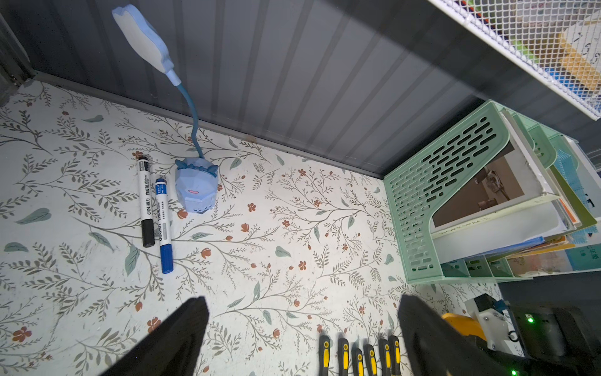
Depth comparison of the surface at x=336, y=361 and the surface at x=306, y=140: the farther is the surface at x=306, y=140.
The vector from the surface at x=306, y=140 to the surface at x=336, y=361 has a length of 40.9 cm.
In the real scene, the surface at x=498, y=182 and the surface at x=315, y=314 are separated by 36.3 cm, point to point.
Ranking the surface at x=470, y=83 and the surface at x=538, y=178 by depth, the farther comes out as the surface at x=470, y=83.
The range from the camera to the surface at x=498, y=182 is 33.8 cm.
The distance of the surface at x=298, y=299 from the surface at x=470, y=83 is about 46.2 cm.
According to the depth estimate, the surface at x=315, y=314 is 36.5 cm from the camera.
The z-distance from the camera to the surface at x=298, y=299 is 36.5 cm.
